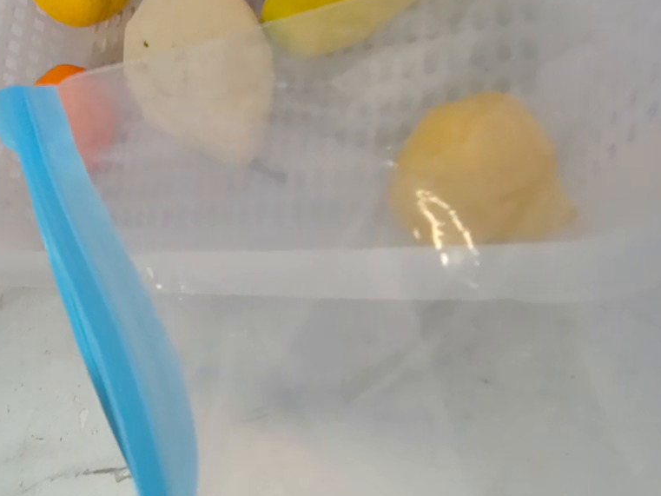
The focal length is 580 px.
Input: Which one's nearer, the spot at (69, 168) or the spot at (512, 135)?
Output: The spot at (69, 168).
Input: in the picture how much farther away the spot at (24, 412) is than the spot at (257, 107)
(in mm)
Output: 44 millimetres.
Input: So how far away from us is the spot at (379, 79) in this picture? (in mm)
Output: 300 millimetres.
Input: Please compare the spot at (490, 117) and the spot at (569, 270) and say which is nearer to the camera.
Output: The spot at (569, 270).
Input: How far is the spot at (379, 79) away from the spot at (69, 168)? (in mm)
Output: 233 millimetres.
